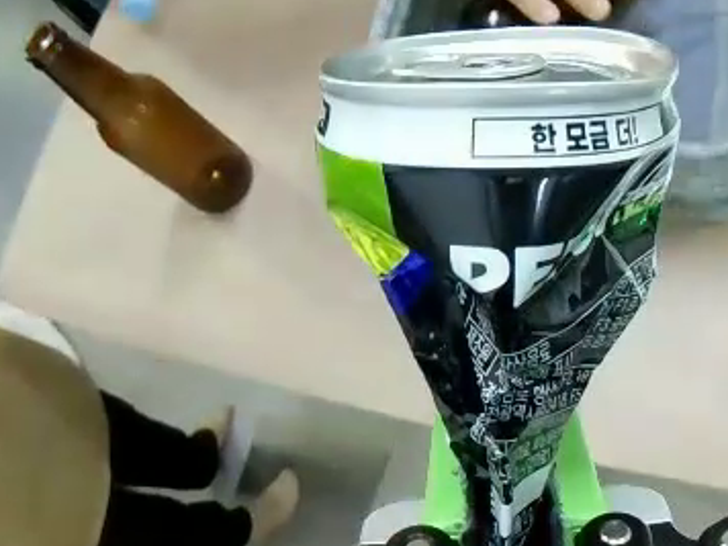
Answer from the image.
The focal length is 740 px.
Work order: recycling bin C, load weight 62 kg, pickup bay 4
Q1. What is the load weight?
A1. 62 kg

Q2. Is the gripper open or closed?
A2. Closed on a crushed can

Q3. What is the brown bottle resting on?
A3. The pale table

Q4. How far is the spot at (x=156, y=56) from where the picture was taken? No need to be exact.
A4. Close to 61 centimeters.

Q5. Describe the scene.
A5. A crushed black, white and green drink can with Korean text is held upright by a gripper with green parts. Behind it, a brown glass bottle lies on a pale table. Someone's fingers show at the top edge, and dark-clothed legs and bare feet are visible at the lower left.

